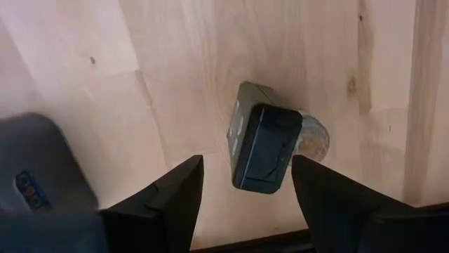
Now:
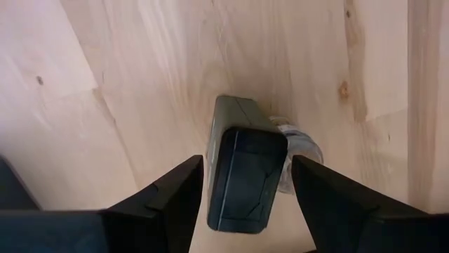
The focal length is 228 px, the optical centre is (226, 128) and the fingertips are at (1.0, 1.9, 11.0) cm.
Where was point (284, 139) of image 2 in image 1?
[300, 117]
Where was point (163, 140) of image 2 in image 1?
[191, 119]
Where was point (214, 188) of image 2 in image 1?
[240, 153]
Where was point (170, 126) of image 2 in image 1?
[198, 107]
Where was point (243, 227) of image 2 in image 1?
[261, 187]
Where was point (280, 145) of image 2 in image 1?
[297, 122]
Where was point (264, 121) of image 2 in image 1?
[284, 102]
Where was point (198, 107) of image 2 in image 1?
[224, 92]
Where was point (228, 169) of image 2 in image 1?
[254, 137]
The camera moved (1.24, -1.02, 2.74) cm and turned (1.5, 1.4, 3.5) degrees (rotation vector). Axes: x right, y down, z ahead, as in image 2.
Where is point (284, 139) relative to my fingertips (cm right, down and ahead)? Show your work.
Match in image 1: (300, 117)
Lens distortion: small
Without the rotation = (300, 117) rotated by (-1.5, -1.4, -3.5) degrees = (293, 119)
Parallax in y = 119 − 139 = -20 px
Pixels from centre = 119 − 128 = -9 px
Depth = (focal length × move down − pixels from centre × move ahead) / parallax = (228 × (-1.02) − (-9) × 2.74) / (-20) = (-232.56 − (-24.66)) / (-20) = -207.9 / (-20) = 10.4 cm
Right of the camera = (x − centre x) × depth / focal length = (284 − 226) × 10.4 / 228 = 2.6 cm
Down from the camera = (y − centre y) × depth / focal length = (139 − 128) × 10.4 / 228 = 0.5 cm
From the fingertips = (right, down, depth) − fingertips = (2.6, 0.5, 10.4) − (1.0, 1.9, 11.0) = (1.6, -1.4, -0.6) cm
Would the fingertips close on that exact spot? maybe
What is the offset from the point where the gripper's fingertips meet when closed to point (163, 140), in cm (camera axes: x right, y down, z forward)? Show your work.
Match in image 1: (191, 119)
Lens distortion: small
Without the rotation = (191, 119) rotated by (-1.5, -1.4, -3.5) degrees = (185, 127)
Parallax in x = 185 − 163 = 22 px
Pixels from centre = 185 − 226 = -41 px
Depth = (focal length × move right − pixels from centre × move ahead) / parallax = (228 × 1.24 − (-41) × 2.74) / 22 = (282.72 − (-112.34)) / 22 = 395.06 / 22 = 18.0 cm
Right of the camera = (x − centre x) × depth / focal length = (163 − 226) × 18.0 / 228 = -5.0 cm
Down from the camera = (y − centre y) × depth / focal length = (140 − 128) × 18.0 / 228 = 0.9 cm
From the fingertips = (right, down, depth) − fingertips = (-5.0, 0.9, 18.0) − (1.0, 1.9, 11.0) = (-6.0, -1.0, 7.0) cm
Would the fingertips close on that exact spot? no
